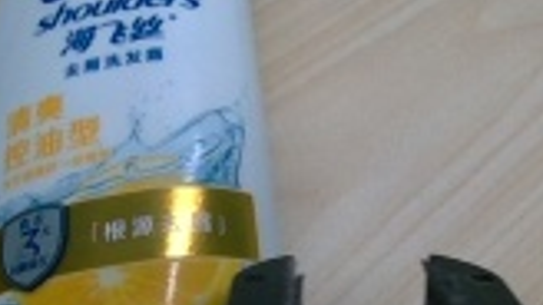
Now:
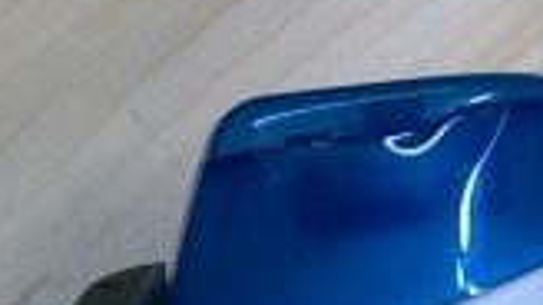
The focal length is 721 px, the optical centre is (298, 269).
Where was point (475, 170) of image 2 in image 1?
out of view
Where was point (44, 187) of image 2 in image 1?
out of view
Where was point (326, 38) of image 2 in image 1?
out of view
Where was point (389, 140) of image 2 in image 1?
out of view
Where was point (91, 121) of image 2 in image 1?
out of view
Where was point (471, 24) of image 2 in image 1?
out of view
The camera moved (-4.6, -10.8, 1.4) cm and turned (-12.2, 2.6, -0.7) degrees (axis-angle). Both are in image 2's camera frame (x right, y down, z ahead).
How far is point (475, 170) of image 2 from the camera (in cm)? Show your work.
In image 1: out of view, so can't triangulate
Estimated depth ≈ 8.0 cm
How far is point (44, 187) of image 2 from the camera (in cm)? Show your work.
In image 1: out of view, so can't triangulate
Estimated depth ≈ 15.1 cm
